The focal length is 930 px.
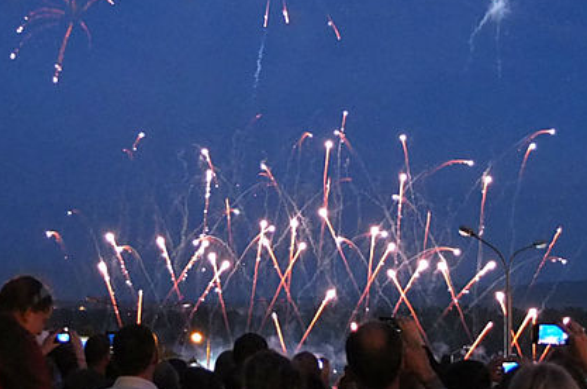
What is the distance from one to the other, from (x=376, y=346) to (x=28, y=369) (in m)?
1.49

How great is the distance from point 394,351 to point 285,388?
1.87ft

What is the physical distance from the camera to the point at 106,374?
24.7 feet

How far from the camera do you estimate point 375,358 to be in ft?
13.6

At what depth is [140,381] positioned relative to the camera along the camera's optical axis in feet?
17.8

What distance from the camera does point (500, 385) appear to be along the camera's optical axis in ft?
23.2

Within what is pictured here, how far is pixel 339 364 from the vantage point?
6915cm

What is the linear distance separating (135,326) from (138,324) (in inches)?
1.3

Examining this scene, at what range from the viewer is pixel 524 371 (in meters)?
3.79

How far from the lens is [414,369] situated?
199 inches

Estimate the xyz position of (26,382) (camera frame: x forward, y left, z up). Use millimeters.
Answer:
(3523, 989, -693)

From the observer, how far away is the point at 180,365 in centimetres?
821

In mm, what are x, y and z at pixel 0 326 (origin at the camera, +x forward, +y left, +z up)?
(3596, 1108, -496)

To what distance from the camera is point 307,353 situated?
821 cm

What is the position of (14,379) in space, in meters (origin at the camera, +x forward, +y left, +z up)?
(3.51, 1.03, -0.68)
